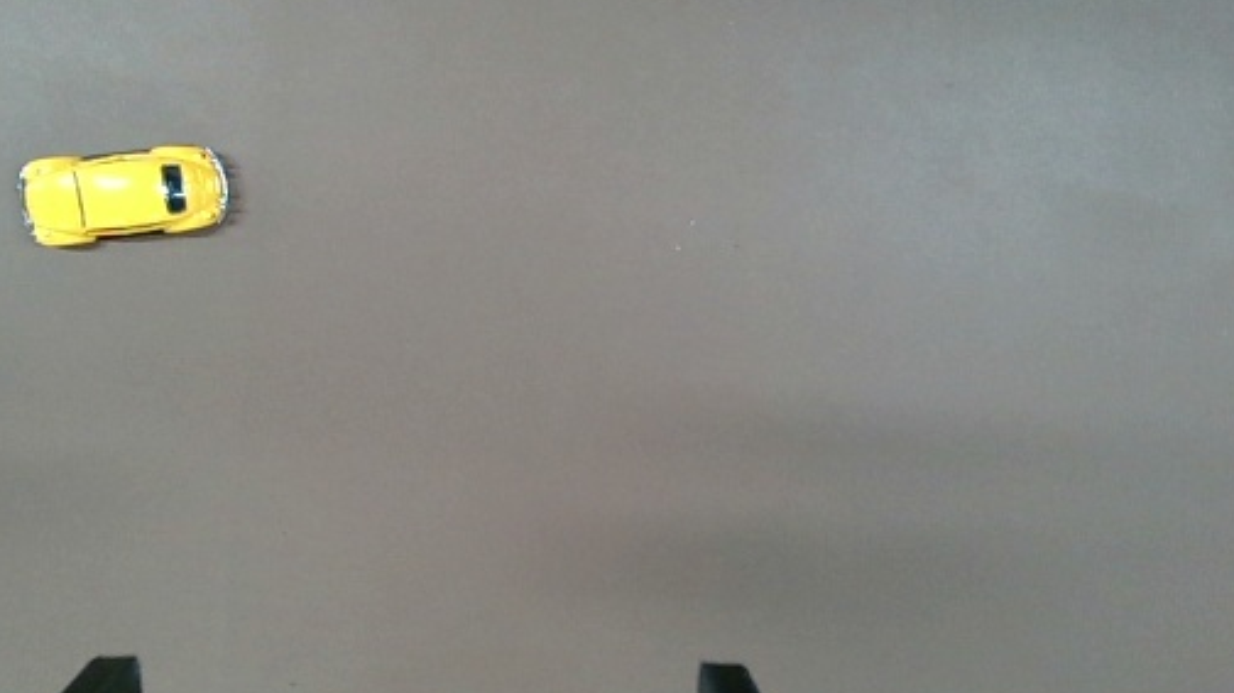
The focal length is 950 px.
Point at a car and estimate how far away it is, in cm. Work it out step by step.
Position in the image: (160, 189)
Opposite edges: (23, 205), (228, 187)
Size in the image = √((228 − 23)² + (205 − 187)²) = 206 px
Physical size ≈ 10.6 cm
Depth = focal length × physical size ÷ size in the image = 950 × 10.6 ÷ 206 = 48.9 cm
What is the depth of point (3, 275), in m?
0.530
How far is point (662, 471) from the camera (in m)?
0.556
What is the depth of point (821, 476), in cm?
55.9
